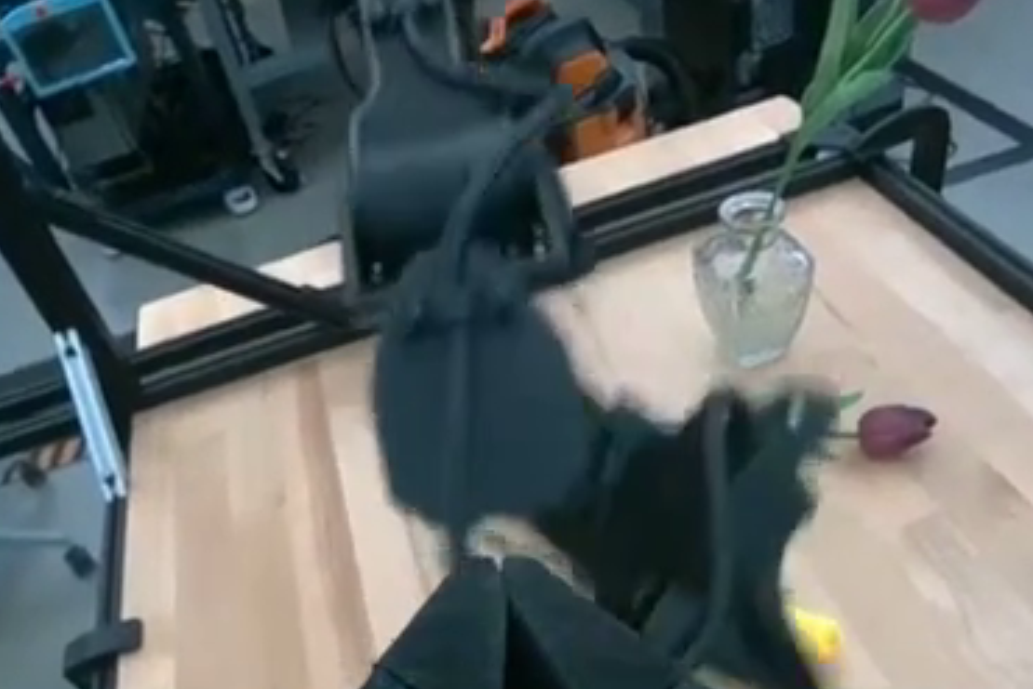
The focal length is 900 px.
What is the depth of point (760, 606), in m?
0.321
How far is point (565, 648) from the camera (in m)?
0.080
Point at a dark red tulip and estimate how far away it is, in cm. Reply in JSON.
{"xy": [897, 428], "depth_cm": 59.2}
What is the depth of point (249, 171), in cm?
299.2
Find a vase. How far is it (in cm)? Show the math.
Pixel: (755, 294)
Opposite edges: (698, 301), (811, 254)
Size in the image = sqrt((811 - 698)^2 + (301 - 254)^2) = 122 px
True size: about 8.4 cm
Depth = focal length * true size / size in the image = 900 * 8.4 / 122 = 62.0 cm
